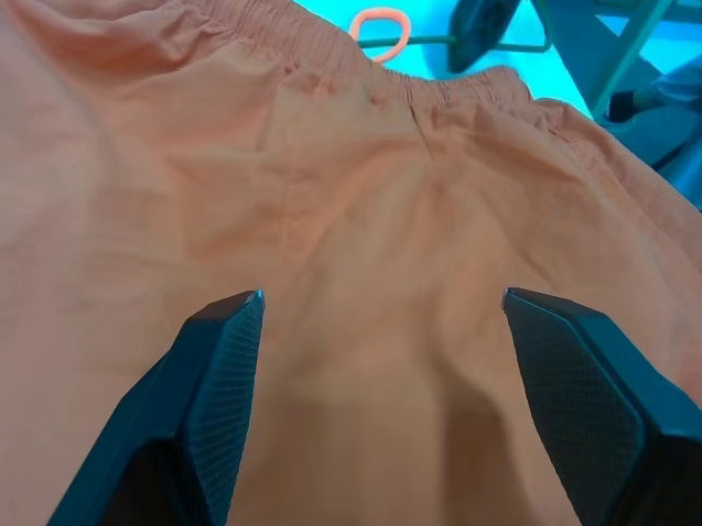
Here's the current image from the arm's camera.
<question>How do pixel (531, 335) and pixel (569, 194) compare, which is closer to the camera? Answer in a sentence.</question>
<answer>Pixel (531, 335) sits closer.</answer>
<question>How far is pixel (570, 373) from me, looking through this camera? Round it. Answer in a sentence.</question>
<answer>That's 0.07 metres.</answer>
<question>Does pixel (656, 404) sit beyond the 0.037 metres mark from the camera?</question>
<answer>yes</answer>
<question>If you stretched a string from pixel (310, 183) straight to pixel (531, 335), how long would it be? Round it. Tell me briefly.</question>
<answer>Roughly 0.10 metres in a straight line.</answer>
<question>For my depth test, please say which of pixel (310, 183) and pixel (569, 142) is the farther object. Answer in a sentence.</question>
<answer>I'd go with pixel (569, 142).</answer>
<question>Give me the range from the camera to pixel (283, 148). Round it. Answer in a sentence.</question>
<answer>I'd say 0.16 metres.</answer>
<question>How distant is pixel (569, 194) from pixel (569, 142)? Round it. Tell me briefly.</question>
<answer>approx 0.04 metres</answer>
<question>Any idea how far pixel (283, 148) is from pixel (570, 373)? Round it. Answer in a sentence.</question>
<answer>It comes to 0.13 metres.</answer>
